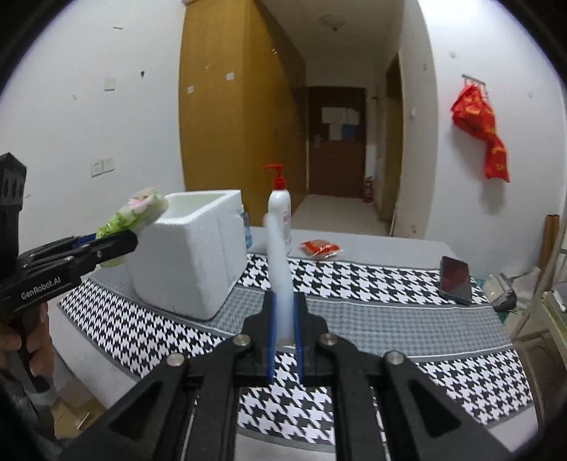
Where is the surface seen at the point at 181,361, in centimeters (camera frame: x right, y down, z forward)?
(-3.6, 4.2, 6.1)

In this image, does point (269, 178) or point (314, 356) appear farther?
point (269, 178)

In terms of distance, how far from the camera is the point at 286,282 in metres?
0.12

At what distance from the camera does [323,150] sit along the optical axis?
11.801 ft

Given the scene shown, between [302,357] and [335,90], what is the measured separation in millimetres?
4104

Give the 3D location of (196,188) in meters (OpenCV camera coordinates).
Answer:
(-0.724, -0.438, 1.655)

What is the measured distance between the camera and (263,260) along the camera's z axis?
478 millimetres

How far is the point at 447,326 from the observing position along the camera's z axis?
10.16 inches

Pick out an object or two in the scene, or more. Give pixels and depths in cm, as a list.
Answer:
- thin white foam sheet [280, 262]: 13.8 cm
- houndstooth cloth [390, 284]: 37.6 cm
- foam box [191, 248]: 25.3 cm
- dark phone [455, 280]: 33.9 cm
- red packet [321, 248]: 47.3 cm
- pack [138, 211]: 14.5 cm

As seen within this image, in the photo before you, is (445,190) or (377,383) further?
(445,190)

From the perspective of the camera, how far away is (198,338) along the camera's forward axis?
0.909 ft

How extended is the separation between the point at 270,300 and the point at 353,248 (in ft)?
1.44

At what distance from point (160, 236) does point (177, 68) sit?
6.011 feet

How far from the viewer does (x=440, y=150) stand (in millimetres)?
963

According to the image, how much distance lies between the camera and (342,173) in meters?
3.69

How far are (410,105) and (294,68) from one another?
72.38 inches

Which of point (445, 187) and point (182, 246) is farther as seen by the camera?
point (445, 187)

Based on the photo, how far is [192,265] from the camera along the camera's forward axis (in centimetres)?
26.1
